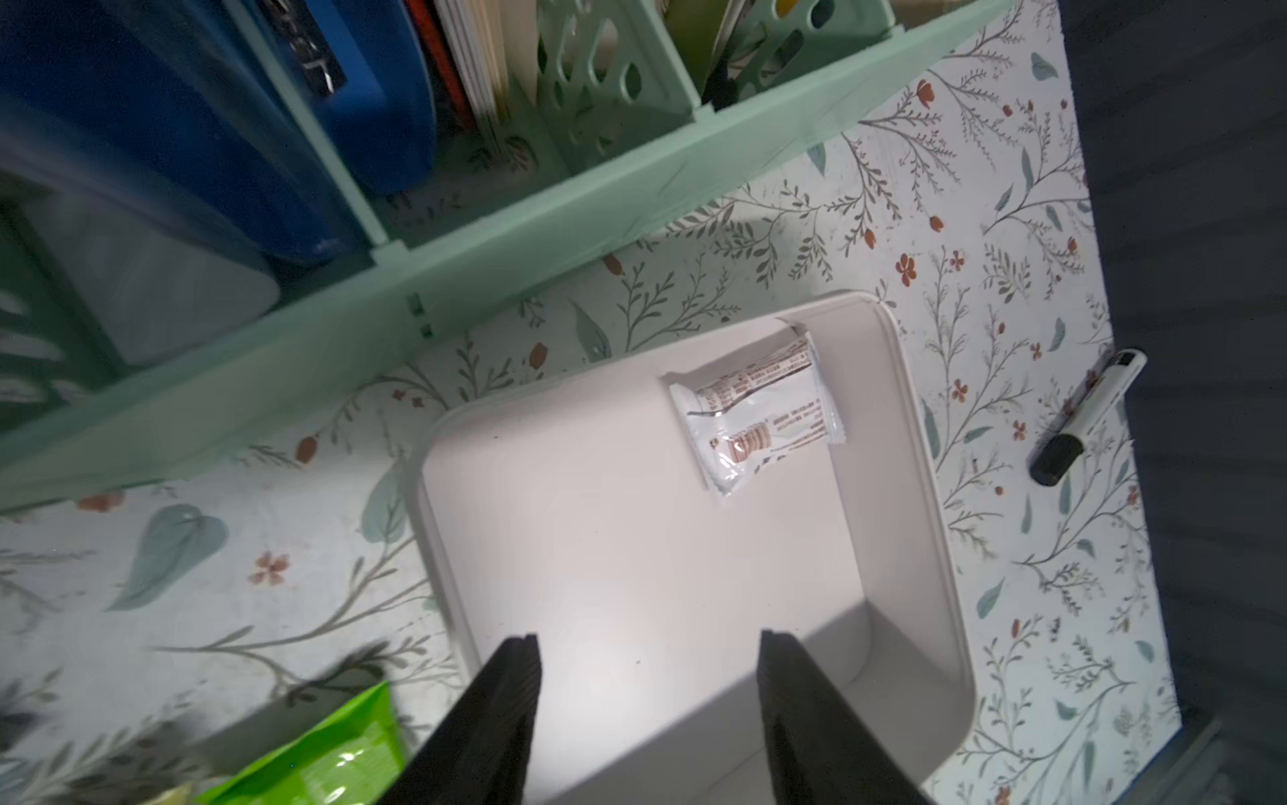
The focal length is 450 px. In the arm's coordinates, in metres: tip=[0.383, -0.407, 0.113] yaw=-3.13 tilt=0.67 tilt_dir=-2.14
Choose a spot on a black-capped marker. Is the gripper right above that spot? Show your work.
Black-capped marker: at (1086, 418)
Going straight down, the gripper lands at: (551, 556)
Error right in the image ~ 0.359 m
Error up in the image ~ 0.055 m
Image right, in the arm's axes = (cos(yaw), sin(yaw)) = (cos(-3.13), sin(-3.13)) = (-1.000, -0.012)
Image up, in the arm's axes = (-sin(yaw), cos(yaw)) = (0.012, -1.000)
Move = error right * image right + error up * image up = 0.359 * (-1.000, -0.012) + 0.055 * (0.012, -1.000) = (-0.358, -0.059) m
New position = tip + move = (0.383, -0.407) + (-0.358, -0.059) = (0.025, -0.466) m
Distance to move = sqrt((-0.358)**2 + (-0.059)**2) = 0.363 m
Lined up (within 0.02 m)? 0.363 >= 0.02, so no
